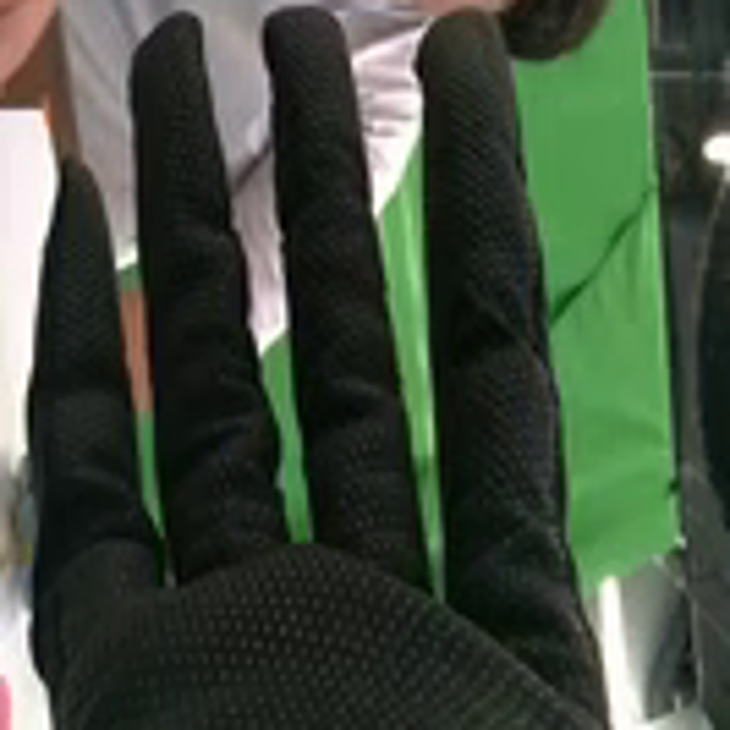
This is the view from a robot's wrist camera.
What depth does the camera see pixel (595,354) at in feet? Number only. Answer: 4.3
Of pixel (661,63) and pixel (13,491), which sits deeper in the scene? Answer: pixel (661,63)
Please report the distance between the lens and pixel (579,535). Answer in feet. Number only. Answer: 4.4
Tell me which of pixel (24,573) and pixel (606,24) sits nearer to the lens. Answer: pixel (24,573)
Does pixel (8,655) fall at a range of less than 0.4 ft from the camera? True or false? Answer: False.
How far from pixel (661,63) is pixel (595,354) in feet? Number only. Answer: 4.2
